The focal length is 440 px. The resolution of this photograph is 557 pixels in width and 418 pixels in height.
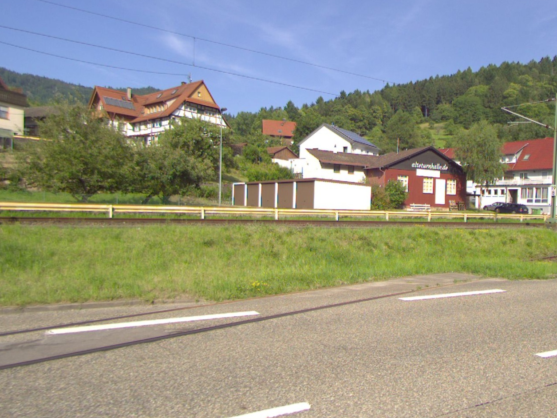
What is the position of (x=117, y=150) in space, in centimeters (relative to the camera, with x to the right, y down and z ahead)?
(-985, -349, 2861)

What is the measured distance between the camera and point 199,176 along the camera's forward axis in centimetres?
2992

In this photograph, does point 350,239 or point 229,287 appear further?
point 350,239

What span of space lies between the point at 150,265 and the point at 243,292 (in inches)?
94.8

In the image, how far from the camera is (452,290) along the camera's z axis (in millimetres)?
8990

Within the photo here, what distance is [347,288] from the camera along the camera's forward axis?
953cm

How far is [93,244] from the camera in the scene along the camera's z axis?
34.6ft

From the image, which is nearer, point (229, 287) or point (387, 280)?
point (229, 287)

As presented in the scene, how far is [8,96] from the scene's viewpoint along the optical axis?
52095 millimetres

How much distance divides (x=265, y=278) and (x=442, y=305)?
3.72m

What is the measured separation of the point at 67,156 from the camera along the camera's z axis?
2575 cm

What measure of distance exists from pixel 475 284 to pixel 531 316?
3.35 m

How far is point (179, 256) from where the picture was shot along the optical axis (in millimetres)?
10671

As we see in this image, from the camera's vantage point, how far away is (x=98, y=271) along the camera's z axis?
8.69 m

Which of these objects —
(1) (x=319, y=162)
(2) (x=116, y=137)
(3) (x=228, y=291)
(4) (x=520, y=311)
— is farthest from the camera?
(1) (x=319, y=162)

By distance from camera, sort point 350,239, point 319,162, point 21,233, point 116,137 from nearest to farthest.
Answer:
point 21,233, point 350,239, point 116,137, point 319,162

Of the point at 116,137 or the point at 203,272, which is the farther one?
the point at 116,137

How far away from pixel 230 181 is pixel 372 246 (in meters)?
38.3

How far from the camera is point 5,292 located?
7332 mm

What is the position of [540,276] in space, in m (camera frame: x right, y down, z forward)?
(7.24, 1.79, 11.30)

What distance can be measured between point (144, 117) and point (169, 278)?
221 feet

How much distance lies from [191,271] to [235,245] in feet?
8.73

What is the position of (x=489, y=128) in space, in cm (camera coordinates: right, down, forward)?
(2502, -927, 4945)
